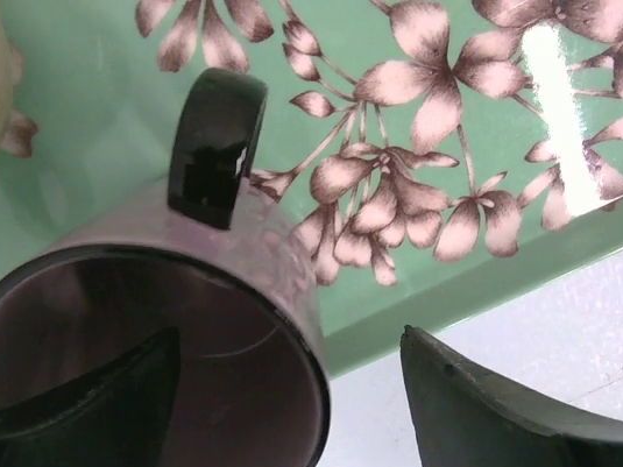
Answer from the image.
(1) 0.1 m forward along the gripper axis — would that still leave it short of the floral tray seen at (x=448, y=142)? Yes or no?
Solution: No.
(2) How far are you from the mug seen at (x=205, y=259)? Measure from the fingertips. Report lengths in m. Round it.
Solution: 0.06 m.
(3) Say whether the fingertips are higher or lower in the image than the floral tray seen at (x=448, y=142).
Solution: Lower.
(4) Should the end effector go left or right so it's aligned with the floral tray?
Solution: Right.
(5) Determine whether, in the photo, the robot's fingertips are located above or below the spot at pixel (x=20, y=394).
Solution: Above.
